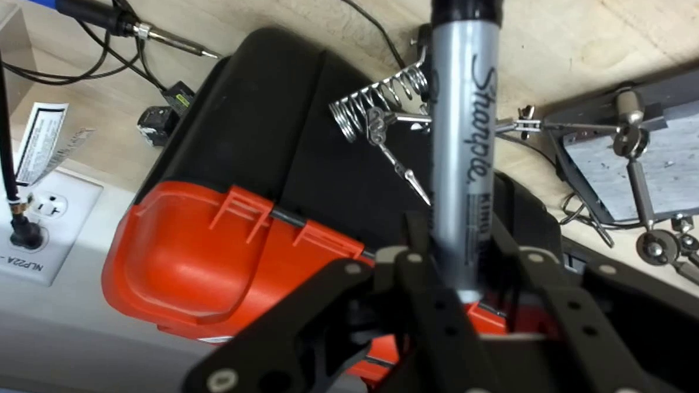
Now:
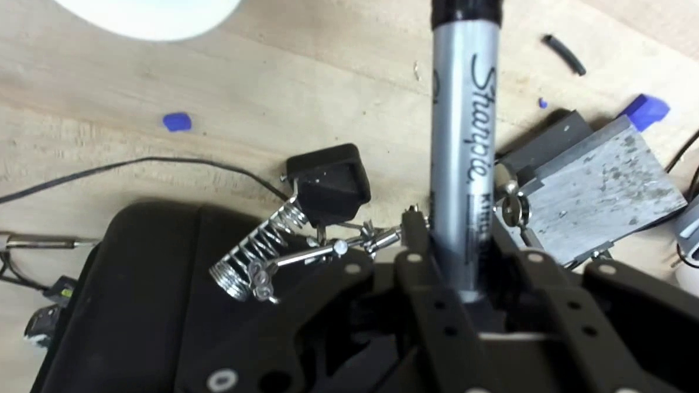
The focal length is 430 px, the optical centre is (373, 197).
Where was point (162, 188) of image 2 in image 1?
[295, 20]
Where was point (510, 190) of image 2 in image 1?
[632, 120]
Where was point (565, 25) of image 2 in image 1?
out of view
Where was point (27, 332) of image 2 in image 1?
[140, 123]
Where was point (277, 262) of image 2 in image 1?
[395, 115]
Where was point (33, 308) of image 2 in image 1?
[147, 104]
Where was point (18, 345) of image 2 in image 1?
[129, 132]
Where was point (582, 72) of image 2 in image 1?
out of view
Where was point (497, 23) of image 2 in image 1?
moved
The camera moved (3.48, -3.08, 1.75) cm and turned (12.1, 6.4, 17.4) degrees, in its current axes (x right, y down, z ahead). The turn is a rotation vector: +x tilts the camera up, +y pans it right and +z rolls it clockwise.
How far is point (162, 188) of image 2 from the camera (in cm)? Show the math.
Match in image 1: (295, 20)
Lens distortion: small
With the camera's turn undone = (295, 20) rotated by (-12.1, -6.4, -17.4) degrees = (215, 151)
Shift in x = 215 - 162 = 53 px
Pixels from centre = 215 - 373 = -158 px
Depth = (focal length * move right - pixels from centre * move ahead) / shift = (430 * 3.48 - (-158) * 1.75) / 53 = (1496.4 - (-276.5)) / 53 = 1772.9 / 53 = 33.5 cm
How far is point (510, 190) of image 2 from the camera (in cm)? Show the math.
Match in image 1: (632, 120)
Lens distortion: small
With the camera's turn undone = (632, 120) rotated by (-12.1, -6.4, -17.4) degrees = (546, 151)
Shift in y = 151 - 190 = -39 px
Pixels from centre = 151 - 197 = -46 px
Depth = (focal length * move down - pixels from centre * move ahead) / shift = (430 * (-3.08) - (-46) * 1.75) / (-39) = (-1324.4 - (-80.5)) / (-39) = -1243.9 / (-39) = 31.9 cm
